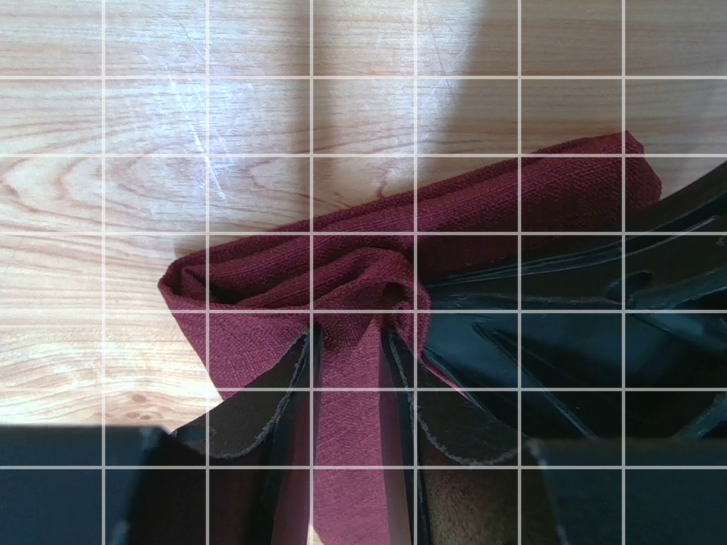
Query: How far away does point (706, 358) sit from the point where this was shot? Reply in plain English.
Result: The camera sees point (706, 358) at a depth of 3.7 inches.
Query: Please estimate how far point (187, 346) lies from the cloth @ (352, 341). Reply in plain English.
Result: The real-world distance between point (187, 346) and the cloth @ (352, 341) is approximately 2.7 inches.
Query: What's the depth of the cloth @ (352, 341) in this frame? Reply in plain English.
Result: The range from the camera to the cloth @ (352, 341) is 6.0 inches.
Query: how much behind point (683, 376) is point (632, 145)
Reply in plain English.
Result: Depth-wise, point (632, 145) exceeds point (683, 376) by 1.7 inches.
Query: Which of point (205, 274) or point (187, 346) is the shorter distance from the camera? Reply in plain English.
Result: Of the two, point (205, 274) and point (187, 346), the one nearest the camera is point (205, 274).
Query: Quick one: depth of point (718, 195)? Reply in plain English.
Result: The range from the camera to point (718, 195) is 3.8 inches.
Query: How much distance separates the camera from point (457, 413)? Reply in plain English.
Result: The picture puts point (457, 413) at a depth of 3.3 inches.
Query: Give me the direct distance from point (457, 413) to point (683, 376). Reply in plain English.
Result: The actual distance between point (457, 413) and point (683, 376) is close to 2.1 inches.
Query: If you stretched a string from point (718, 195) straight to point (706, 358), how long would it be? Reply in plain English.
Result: The straight-line distance between point (718, 195) and point (706, 358) is 1.3 inches.
